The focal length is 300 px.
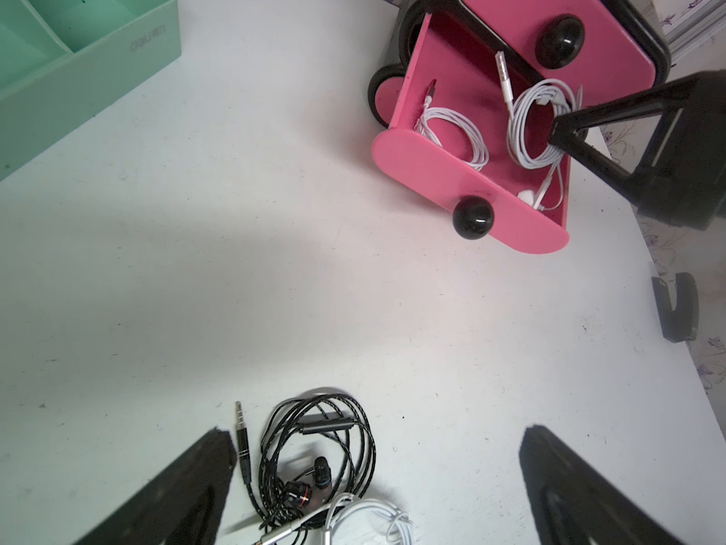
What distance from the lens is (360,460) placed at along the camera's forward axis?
217 millimetres

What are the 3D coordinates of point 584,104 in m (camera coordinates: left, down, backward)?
(-0.179, -0.127, -0.234)

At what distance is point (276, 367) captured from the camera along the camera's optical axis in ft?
0.704

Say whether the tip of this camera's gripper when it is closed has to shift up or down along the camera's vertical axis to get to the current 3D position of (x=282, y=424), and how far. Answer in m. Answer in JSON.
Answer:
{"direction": "down", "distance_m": 0.042}

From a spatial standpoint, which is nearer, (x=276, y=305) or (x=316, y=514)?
(x=316, y=514)

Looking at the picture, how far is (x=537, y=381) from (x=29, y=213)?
0.420 m

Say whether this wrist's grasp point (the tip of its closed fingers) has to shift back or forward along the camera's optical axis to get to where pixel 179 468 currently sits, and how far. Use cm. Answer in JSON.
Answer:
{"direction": "back", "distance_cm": 1.8}

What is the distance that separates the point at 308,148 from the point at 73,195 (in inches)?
6.40

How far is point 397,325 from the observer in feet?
0.863

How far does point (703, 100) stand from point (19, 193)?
1.212 ft

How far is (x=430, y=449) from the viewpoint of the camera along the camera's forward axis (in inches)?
9.57

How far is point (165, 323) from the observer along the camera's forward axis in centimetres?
19.6

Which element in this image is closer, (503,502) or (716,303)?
(503,502)

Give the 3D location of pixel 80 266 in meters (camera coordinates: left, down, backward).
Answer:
(0.164, -0.004, -0.187)

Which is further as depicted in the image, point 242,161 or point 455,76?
point 455,76

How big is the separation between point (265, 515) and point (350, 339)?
0.371 feet

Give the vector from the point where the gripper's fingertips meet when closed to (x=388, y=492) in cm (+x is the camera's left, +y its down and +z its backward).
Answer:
(-1.3, 9.9, -12.5)

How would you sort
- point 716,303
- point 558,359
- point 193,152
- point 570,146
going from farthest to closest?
1. point 716,303
2. point 558,359
3. point 193,152
4. point 570,146

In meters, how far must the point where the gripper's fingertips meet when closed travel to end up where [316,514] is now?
0.132

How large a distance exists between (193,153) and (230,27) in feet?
0.441

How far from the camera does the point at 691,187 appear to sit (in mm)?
148

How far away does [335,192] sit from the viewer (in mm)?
276

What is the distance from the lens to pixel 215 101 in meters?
0.253

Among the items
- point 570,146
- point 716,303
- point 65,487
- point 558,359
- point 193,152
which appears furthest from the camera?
point 716,303

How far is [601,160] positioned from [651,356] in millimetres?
405

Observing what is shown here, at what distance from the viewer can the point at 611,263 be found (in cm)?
45.6

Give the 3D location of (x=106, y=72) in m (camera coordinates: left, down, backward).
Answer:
(0.161, -0.118, -0.200)
